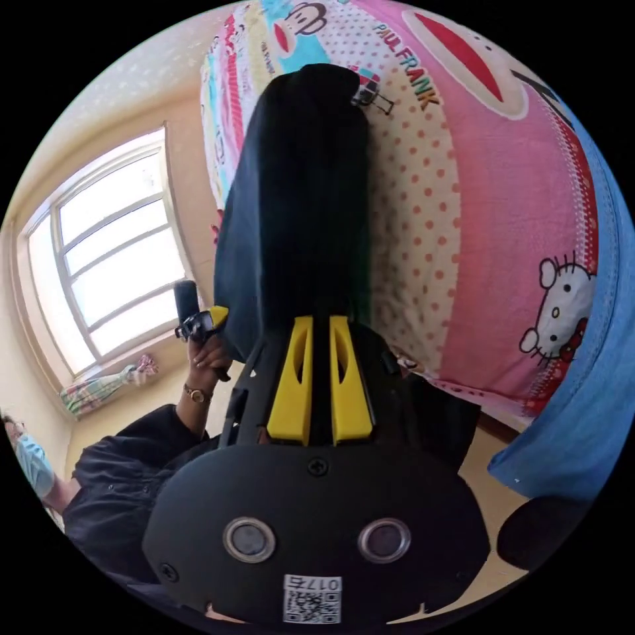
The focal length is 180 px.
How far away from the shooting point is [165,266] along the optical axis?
1380mm

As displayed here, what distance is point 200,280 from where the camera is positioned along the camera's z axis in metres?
1.465

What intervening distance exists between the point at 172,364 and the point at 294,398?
211.4cm

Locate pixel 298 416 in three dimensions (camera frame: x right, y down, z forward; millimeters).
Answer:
(-7, 34, 64)

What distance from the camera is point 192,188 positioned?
3.503 ft

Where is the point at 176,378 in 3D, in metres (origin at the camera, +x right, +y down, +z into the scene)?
(-1.347, 0.508, 1.416)

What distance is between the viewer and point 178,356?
1538mm

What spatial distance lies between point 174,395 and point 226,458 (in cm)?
178.0

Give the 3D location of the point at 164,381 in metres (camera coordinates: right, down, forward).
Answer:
(-1.481, 0.551, 1.362)

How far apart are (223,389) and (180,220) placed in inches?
57.16

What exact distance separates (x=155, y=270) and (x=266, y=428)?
82.50 inches

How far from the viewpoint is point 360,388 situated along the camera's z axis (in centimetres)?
7.4

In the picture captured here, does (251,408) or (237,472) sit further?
(251,408)

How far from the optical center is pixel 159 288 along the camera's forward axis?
55.06 inches

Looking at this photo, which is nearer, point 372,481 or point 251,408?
point 372,481

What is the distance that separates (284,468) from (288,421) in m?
0.020

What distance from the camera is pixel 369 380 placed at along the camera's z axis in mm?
77

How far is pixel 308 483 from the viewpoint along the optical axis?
0.040 metres

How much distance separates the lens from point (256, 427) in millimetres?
60
